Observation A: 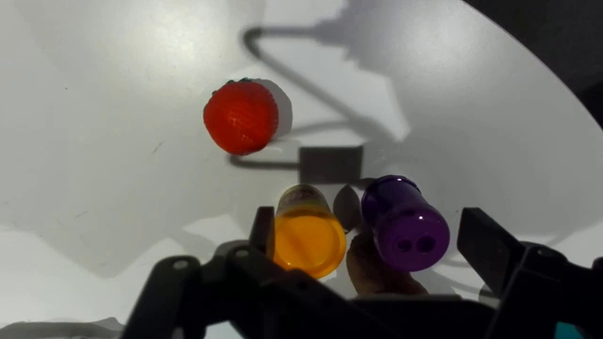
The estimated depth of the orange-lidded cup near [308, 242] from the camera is 21.1 centimetres.
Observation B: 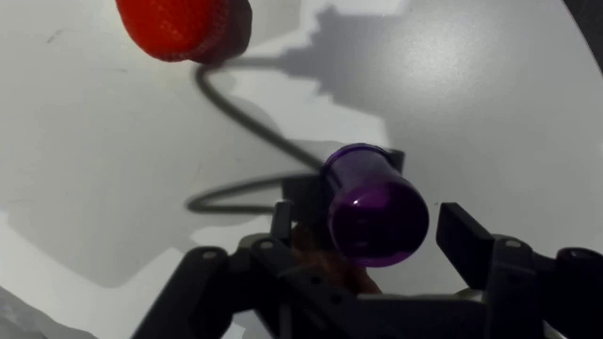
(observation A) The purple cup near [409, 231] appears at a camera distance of 21.1 centimetres.
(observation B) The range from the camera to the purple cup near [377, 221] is 15.5 centimetres.
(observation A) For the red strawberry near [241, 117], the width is 4.6 centimetres.
